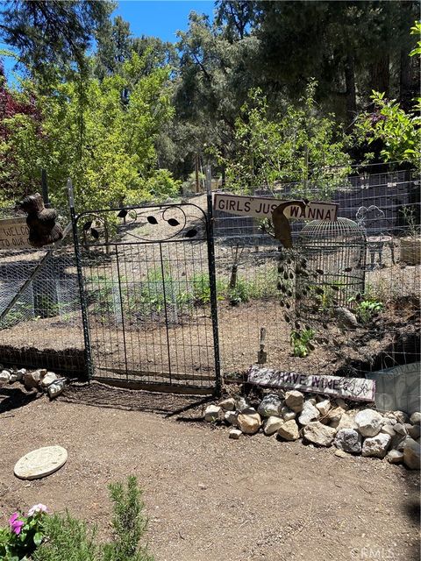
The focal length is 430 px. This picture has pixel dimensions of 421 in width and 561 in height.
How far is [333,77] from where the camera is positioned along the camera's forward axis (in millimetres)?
12391

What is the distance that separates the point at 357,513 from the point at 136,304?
13.3ft

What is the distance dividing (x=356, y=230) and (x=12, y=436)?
14.3 feet

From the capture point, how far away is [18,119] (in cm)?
962

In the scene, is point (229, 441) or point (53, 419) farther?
point (53, 419)

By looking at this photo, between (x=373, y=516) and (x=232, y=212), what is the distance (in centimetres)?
244

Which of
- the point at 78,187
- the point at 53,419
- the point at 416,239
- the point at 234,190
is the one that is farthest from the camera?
the point at 78,187

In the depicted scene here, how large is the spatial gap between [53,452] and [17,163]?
29.1ft

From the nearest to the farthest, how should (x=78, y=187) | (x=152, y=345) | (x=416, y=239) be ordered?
(x=152, y=345) → (x=416, y=239) → (x=78, y=187)

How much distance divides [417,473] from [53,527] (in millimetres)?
2084

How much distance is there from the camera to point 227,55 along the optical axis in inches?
672

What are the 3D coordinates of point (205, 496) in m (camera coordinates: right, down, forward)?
(-0.03, 1.31, 2.61)

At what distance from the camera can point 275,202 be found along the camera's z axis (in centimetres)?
361

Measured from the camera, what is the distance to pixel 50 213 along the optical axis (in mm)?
4430

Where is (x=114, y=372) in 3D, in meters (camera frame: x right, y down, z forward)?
(-0.97, 0.93, 4.35)

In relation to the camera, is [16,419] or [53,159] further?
[53,159]

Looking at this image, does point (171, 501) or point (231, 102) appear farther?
point (231, 102)

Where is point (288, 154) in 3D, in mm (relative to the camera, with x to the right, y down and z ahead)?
(1291, -2093, 7152)

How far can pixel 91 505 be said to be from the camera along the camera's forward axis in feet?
8.68

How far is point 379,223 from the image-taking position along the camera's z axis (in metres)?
9.23

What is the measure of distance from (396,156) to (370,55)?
862 cm

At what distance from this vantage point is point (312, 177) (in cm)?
716

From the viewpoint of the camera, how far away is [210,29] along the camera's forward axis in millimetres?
19406
